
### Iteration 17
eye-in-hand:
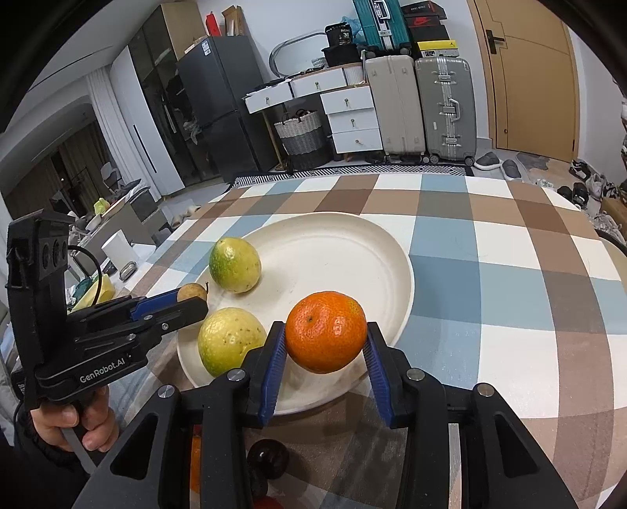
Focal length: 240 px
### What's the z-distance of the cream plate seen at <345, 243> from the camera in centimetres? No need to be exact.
23 cm.


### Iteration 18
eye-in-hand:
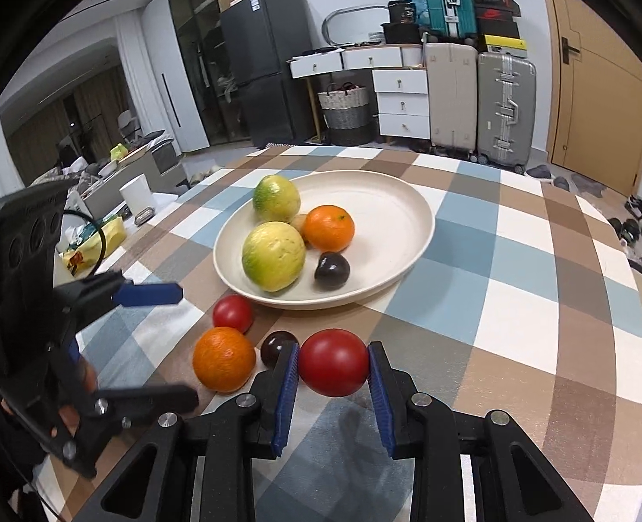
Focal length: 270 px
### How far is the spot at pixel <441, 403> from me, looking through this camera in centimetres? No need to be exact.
7 cm.

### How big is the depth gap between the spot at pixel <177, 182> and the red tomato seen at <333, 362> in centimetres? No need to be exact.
156 cm.


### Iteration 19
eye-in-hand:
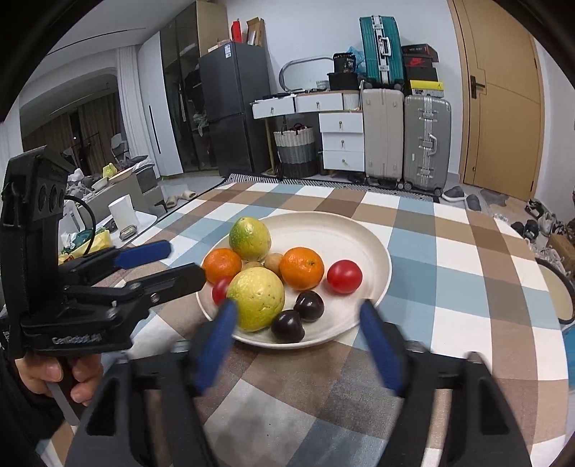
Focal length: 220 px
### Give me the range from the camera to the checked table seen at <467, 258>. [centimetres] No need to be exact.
22 cm.

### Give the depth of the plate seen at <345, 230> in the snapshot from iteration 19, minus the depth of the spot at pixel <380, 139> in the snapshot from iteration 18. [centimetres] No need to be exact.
-168 cm.

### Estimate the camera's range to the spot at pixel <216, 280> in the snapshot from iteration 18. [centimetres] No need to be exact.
24 cm.

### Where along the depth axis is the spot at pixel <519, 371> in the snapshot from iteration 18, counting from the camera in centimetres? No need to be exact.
12 cm.

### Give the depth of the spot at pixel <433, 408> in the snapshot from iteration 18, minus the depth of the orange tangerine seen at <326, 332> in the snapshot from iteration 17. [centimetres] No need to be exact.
-4 cm.

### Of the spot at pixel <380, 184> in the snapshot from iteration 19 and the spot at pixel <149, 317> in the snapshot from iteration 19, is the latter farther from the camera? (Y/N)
N.

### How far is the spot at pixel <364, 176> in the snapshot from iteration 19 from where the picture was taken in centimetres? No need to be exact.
183 cm.

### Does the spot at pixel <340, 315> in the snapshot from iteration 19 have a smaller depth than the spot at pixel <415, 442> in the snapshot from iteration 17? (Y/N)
N.

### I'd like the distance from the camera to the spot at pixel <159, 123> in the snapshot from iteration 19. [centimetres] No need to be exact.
244 cm.

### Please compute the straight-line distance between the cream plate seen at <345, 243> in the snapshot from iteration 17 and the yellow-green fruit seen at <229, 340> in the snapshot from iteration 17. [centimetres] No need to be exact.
14 cm.

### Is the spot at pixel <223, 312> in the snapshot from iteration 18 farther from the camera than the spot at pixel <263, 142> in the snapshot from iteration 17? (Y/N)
N.

